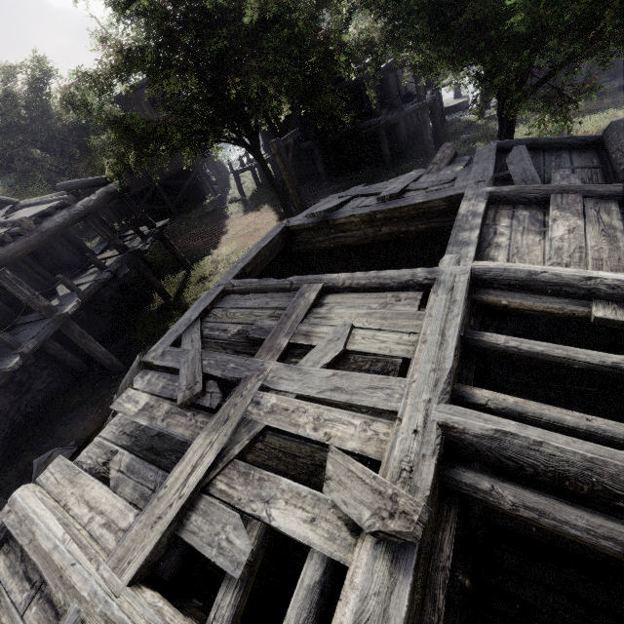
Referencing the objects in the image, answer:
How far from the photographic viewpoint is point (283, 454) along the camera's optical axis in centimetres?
317

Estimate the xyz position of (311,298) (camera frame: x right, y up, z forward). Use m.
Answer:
(-0.01, 0.21, 4.92)

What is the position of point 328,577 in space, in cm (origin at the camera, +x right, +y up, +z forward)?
(12, -199, 234)

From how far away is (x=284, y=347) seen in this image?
427 centimetres

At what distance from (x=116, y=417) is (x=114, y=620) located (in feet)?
9.14

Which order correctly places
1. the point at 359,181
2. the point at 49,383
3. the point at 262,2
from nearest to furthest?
the point at 262,2 → the point at 49,383 → the point at 359,181

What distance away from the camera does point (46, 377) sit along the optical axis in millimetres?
11094

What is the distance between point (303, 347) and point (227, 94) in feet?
37.4

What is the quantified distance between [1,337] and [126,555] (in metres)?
8.95

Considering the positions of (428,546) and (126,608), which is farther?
(126,608)

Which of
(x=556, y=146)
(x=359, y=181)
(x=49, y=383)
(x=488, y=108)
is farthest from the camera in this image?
(x=488, y=108)

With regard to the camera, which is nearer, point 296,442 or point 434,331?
point 296,442

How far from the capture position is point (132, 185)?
25.6m

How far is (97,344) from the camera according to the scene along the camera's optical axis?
10.7m

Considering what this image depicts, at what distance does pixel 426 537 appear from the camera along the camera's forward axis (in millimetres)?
2236

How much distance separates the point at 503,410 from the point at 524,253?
2503mm

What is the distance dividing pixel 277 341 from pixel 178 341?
2.29m

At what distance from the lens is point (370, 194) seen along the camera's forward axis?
7688 mm

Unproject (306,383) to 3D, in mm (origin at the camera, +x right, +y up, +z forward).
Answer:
(-62, -832, 3621)

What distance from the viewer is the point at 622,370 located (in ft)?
9.76

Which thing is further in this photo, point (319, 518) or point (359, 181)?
point (359, 181)

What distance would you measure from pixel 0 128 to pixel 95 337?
557 inches

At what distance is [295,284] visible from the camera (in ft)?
17.9
